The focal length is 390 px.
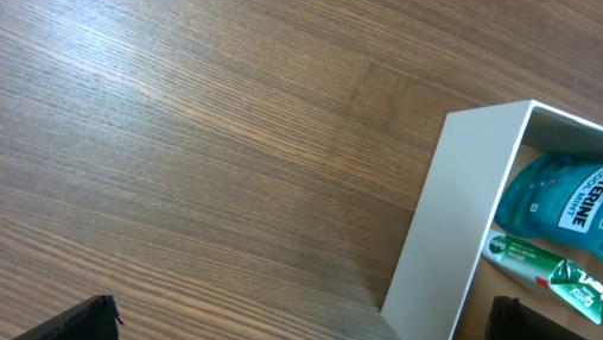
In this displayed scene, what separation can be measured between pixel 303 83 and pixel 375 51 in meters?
0.067

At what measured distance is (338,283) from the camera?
0.327m

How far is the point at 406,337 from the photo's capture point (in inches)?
11.01

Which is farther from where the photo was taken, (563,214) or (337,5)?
(337,5)

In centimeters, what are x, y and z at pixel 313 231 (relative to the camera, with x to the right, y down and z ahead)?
(1.0, 5.1, 32.2)

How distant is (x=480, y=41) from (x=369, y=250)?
205 millimetres

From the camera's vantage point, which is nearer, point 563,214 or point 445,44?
point 563,214

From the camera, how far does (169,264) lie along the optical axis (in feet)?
1.010

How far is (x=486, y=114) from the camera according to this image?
0.888 feet

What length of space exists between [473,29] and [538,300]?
0.829 ft

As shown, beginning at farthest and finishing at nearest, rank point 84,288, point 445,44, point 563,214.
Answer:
point 445,44 > point 84,288 > point 563,214

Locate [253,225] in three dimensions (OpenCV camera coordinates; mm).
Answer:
(-39, 45, 315)

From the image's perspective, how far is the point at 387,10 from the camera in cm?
32.2

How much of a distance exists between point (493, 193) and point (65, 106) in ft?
1.009

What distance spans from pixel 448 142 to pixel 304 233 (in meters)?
0.140

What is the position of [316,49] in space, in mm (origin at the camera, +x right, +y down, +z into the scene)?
(12, -98, 316)

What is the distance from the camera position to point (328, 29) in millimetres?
316

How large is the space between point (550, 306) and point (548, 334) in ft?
1.150

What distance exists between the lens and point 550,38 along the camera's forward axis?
342 millimetres

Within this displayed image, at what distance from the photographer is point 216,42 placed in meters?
0.305

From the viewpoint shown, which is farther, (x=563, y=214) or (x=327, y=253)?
(x=327, y=253)

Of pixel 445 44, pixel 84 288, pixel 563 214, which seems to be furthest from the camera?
pixel 445 44

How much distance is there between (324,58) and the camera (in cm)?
31.7
